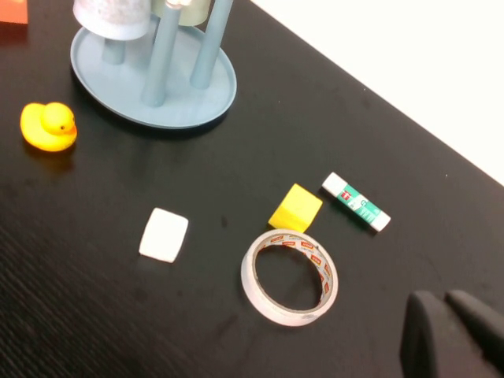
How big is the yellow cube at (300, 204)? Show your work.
Actual size ~ 4.4 cm
Endpoints: (285, 227), (310, 192)
Size in the image = sqrt((310 - 285)**2 + (227 - 192)**2) = 43 px
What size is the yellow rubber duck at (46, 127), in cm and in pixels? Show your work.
Actual size ~ 5.0 cm
Endpoints: (20, 127), (75, 127)
Size in the image = 75 - 20 = 55 px
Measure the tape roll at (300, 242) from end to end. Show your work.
Actual size ~ 9.1 cm
Endpoints: (253, 242), (324, 313)
Size in the image = sqrt((324 - 253)**2 + (313 - 242)**2) = 100 px
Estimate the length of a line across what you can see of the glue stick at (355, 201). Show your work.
Actual size ~ 8.3 cm
Endpoints: (327, 179), (385, 225)
Size in the image = sqrt((385 - 327)**2 + (225 - 179)**2) = 74 px
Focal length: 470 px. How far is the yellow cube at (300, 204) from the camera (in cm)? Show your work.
Distance from the camera = focal length * actual size / size in the image = 470 * 4.4 / 43 = 48.1 cm
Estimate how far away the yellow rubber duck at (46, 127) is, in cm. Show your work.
Distance from the camera = focal length * actual size / size in the image = 470 * 5.0 / 55 = 42.7 cm
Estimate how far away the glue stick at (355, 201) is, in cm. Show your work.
Distance from the camera = focal length * actual size / size in the image = 470 * 8.3 / 74 = 52.7 cm
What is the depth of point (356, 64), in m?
0.71
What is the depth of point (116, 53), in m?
0.54
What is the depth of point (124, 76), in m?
0.55
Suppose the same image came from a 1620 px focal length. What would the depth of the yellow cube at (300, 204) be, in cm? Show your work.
Distance from the camera = focal length * actual size / size in the image = 1620 * 4.4 / 43 = 165.8 cm
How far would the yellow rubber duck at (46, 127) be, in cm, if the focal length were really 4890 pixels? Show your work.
Distance from the camera = focal length * actual size / size in the image = 4890 * 5.0 / 55 = 444.5 cm
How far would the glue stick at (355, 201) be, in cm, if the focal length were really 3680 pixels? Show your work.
Distance from the camera = focal length * actual size / size in the image = 3680 * 8.3 / 74 = 412.8 cm
